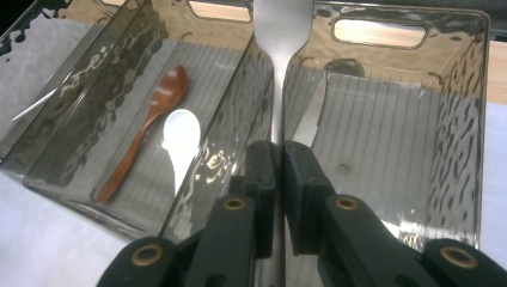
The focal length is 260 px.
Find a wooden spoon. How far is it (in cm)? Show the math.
Location: (171, 87)
Opposite edges: (103, 202), (183, 68)
Size in pixels = √((183 − 103)² + (202 − 68)²) = 156 px
Real size ≈ 17.8 cm
Distance from the camera = focal length × real size ÷ size in pixels = 260 × 17.8 ÷ 156 = 29.7 cm
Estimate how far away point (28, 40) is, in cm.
35.7
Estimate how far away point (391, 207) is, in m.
0.23
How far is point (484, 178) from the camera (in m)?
0.23
